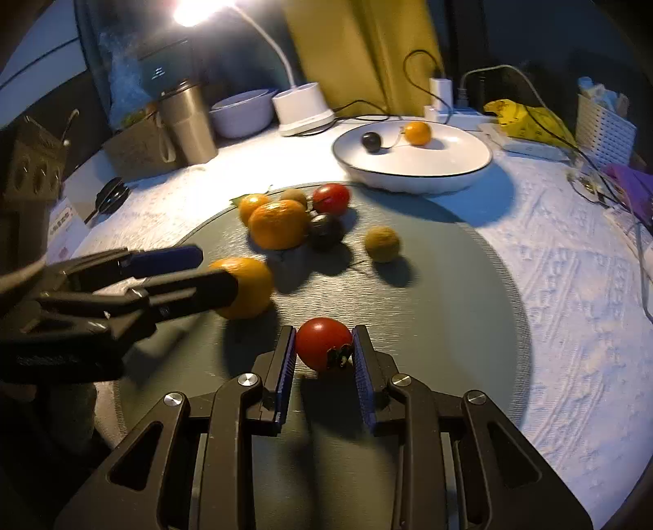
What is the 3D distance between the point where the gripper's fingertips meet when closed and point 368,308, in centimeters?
3.3

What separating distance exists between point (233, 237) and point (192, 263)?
6.7 centimetres

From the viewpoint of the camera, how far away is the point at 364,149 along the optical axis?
0.928ft

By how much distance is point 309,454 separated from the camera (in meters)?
0.096

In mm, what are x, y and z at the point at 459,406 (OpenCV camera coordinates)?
(43, 45, 63)

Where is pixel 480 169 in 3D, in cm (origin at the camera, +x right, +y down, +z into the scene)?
(13.7, -8.4, 17.6)

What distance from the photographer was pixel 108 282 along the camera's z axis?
0.398ft

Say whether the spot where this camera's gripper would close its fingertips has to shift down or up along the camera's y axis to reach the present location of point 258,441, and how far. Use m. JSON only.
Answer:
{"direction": "down", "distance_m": 0.054}

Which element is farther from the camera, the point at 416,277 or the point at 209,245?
the point at 209,245

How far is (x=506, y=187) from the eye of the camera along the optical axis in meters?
0.201

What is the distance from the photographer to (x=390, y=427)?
2.45 inches

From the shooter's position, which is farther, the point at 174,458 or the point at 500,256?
the point at 500,256

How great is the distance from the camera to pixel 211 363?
14.0 cm

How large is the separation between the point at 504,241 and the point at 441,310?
8.9cm

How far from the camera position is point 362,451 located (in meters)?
0.093

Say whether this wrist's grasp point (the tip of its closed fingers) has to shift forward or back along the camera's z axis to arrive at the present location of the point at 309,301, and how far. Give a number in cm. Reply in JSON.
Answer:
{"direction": "forward", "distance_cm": 2.9}

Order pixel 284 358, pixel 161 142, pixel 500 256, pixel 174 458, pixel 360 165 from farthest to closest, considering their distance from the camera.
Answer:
pixel 161 142 → pixel 360 165 → pixel 500 256 → pixel 284 358 → pixel 174 458

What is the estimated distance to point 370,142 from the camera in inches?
10.59

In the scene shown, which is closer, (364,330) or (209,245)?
(364,330)

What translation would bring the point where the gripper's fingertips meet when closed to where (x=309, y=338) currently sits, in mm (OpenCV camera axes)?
(-7, -5, -23)

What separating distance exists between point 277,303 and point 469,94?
0.453 meters

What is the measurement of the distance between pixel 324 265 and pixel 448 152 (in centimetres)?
21.9

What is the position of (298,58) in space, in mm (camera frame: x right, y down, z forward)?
(-48, -401, 359)

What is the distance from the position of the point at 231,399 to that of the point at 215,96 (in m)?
0.609

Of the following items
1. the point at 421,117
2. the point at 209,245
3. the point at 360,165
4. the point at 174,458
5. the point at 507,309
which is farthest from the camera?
the point at 421,117

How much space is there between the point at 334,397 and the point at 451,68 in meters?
0.489

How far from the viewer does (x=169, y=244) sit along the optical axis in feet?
0.801
